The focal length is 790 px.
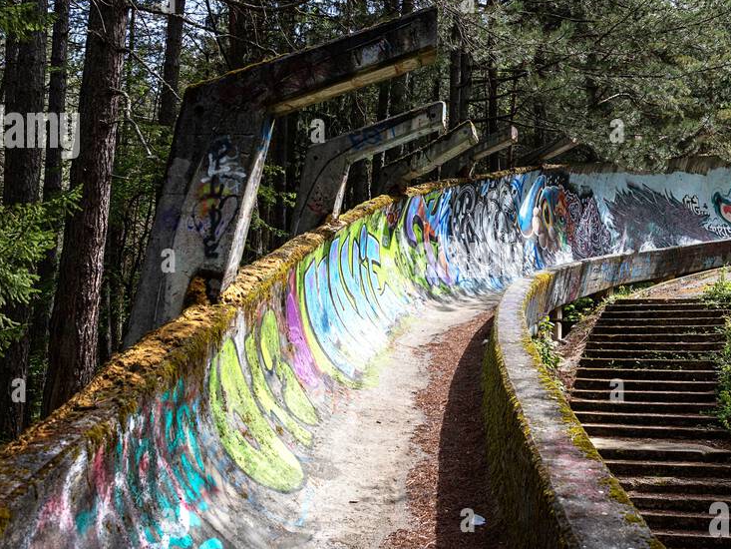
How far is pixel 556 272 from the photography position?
1549 cm

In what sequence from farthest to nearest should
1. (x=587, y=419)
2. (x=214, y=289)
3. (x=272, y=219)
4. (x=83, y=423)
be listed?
(x=272, y=219), (x=587, y=419), (x=214, y=289), (x=83, y=423)

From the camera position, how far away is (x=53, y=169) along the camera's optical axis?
15188 millimetres

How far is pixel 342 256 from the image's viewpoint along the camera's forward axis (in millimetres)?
11163

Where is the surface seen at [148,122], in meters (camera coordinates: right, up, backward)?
(-3.66, 2.59, -14.35)

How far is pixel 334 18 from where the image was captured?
14.6 metres

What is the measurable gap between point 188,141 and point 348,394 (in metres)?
3.26

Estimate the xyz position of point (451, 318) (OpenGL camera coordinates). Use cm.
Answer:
(153, -79, -1392)

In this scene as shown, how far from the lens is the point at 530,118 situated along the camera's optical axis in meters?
21.1

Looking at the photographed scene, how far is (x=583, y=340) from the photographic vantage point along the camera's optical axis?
13.8 metres

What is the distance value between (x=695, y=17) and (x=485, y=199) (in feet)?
20.5

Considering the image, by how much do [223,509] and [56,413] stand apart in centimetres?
143

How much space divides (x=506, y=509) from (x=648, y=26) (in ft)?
47.6

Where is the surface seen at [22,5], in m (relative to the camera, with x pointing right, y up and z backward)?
(-3.09, 2.44, -7.84)

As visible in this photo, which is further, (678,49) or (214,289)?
(678,49)

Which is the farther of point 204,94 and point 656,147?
point 656,147

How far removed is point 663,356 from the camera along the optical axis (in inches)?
473

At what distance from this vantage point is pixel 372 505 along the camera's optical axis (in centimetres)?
608

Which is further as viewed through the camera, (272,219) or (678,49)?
(272,219)

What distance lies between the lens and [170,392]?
16.3 ft

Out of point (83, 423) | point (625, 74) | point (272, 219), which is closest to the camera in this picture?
point (83, 423)

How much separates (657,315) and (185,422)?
36.2 feet

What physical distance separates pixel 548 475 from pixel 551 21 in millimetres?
15428
